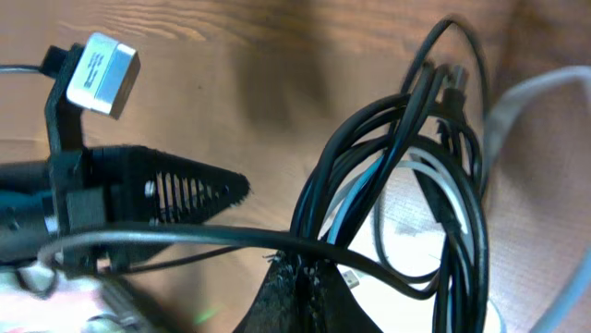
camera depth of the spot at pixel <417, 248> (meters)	0.232
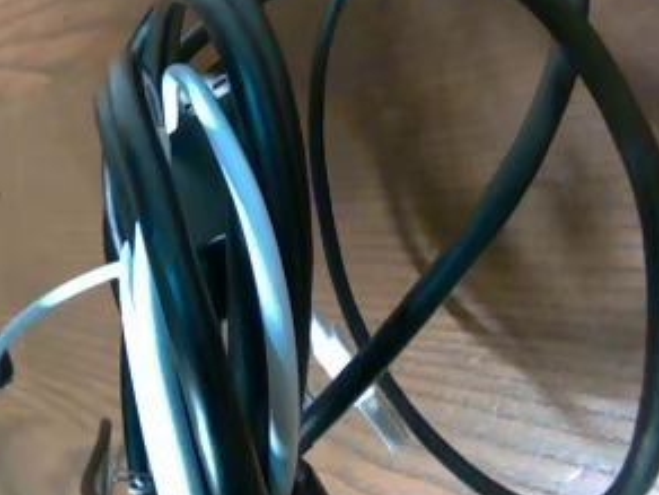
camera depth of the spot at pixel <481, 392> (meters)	0.204
